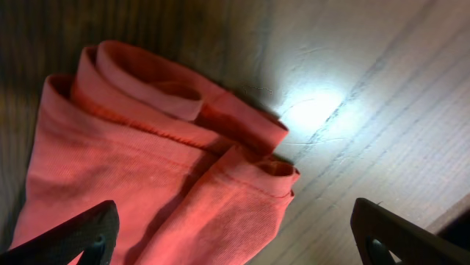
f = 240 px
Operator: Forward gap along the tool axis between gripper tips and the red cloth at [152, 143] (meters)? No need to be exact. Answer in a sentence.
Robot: The fingertips would draw even with the red cloth at [152, 143] after a forward move of 0.03 m.
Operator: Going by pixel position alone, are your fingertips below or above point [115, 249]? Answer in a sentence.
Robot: In the image, the fingertips are above point [115, 249].
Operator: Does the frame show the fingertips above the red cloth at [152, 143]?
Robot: No.
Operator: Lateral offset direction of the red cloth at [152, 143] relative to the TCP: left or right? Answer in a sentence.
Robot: To bring the tool in line with the red cloth at [152, 143], nudge it left.
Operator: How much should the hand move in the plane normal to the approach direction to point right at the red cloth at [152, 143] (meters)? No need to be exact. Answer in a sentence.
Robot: In the gripper frame, pointing the fingers straight at the red cloth at [152, 143] calls for a shift of 0.04 m left and 0.02 m up.
